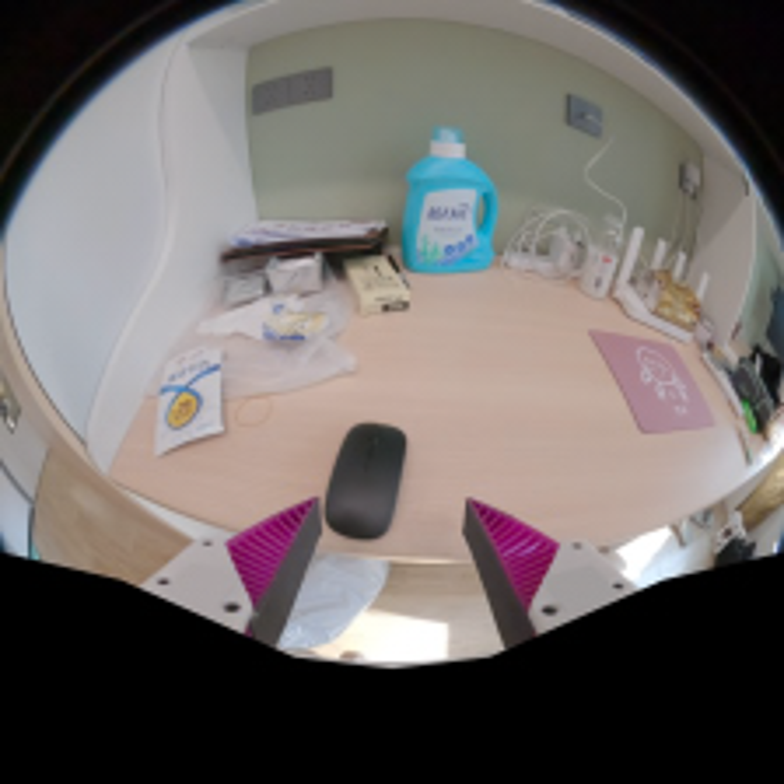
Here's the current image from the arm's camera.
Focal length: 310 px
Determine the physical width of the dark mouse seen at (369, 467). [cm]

Approximately 5.1 cm

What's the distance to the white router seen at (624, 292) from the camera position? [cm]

Approximately 48.2 cm

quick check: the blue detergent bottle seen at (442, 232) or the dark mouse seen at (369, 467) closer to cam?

The dark mouse

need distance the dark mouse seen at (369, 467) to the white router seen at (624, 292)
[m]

Approximately 0.627 m

